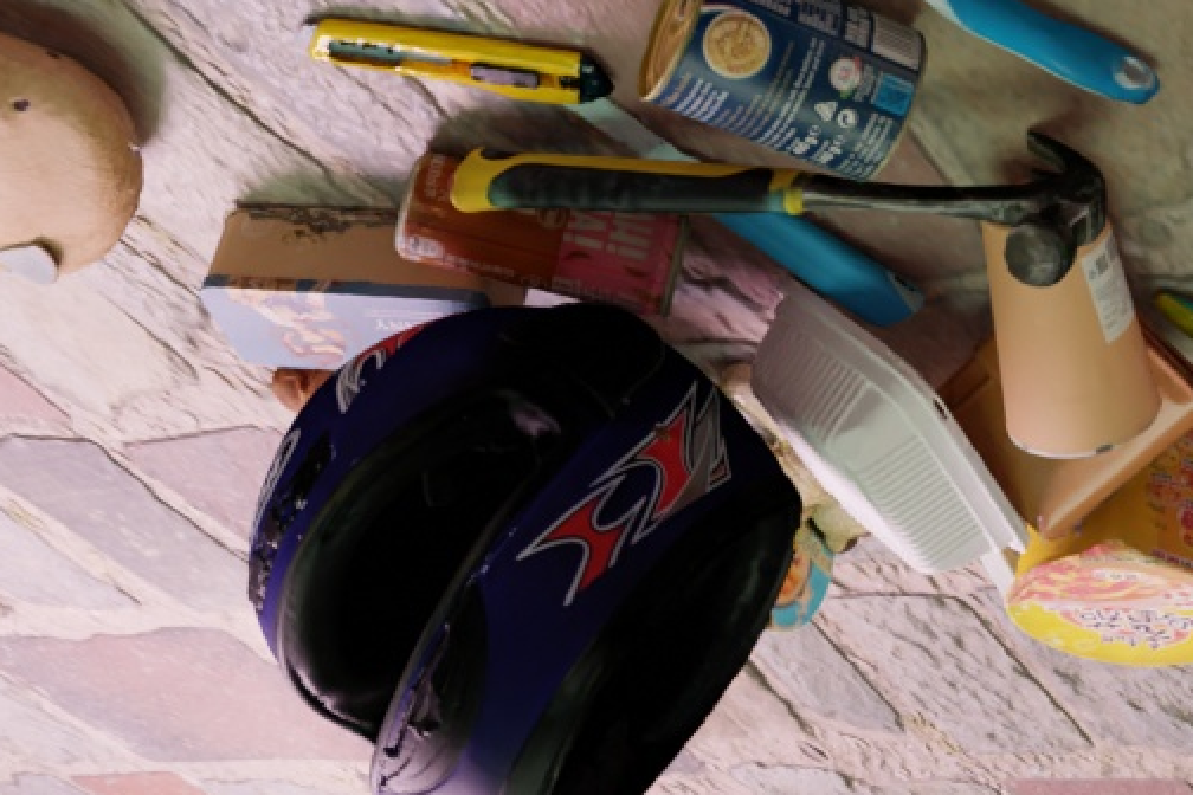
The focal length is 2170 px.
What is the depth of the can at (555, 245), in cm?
113.3
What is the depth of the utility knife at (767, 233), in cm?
111.2
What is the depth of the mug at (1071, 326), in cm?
106.3
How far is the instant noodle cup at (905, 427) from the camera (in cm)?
117.7
